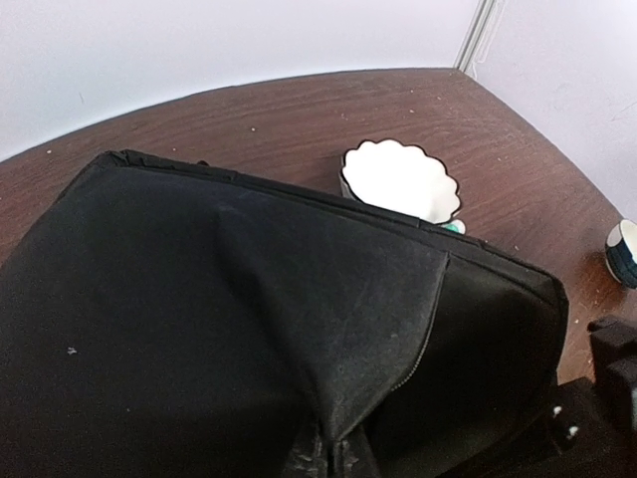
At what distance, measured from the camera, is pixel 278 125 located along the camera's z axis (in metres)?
0.45

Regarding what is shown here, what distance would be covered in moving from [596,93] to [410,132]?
1.558 ft

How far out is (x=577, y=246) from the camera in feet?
1.37

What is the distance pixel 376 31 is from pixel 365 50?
0.05m

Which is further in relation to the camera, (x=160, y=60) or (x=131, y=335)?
(x=160, y=60)

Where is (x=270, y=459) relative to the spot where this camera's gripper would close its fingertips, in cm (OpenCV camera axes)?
(-2.7, 4.3, 3.9)

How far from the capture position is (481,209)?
417mm

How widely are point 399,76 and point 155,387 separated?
2.264ft

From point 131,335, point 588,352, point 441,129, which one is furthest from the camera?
point 441,129

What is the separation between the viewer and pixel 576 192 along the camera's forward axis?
1.665 feet

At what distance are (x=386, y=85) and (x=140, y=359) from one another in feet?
2.00

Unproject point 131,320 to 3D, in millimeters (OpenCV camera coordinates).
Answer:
(-109, 39, 163)

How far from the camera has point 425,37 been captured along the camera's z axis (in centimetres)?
64.5

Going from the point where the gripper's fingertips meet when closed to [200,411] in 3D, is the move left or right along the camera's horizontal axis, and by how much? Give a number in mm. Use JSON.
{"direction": "left", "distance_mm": 61}

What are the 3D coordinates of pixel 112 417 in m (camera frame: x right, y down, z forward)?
(-0.112, 0.088, 0.136)

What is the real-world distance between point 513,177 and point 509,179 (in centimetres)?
1.5

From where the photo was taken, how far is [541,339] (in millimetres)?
163

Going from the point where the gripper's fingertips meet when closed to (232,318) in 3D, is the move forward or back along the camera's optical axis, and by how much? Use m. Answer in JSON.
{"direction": "forward", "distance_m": 0.068}

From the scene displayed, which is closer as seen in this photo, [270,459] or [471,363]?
[270,459]

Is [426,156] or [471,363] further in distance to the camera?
[426,156]

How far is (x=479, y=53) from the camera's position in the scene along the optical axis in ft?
2.39

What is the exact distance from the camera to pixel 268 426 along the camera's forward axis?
136 millimetres

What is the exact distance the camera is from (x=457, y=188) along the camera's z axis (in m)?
0.36

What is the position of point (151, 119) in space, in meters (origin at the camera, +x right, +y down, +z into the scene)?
(-0.254, -0.188, 0.418)

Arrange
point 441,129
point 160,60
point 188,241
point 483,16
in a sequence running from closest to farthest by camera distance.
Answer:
point 188,241 < point 160,60 < point 441,129 < point 483,16

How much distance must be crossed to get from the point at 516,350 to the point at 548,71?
0.75m

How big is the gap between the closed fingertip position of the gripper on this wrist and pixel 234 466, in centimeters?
7.7
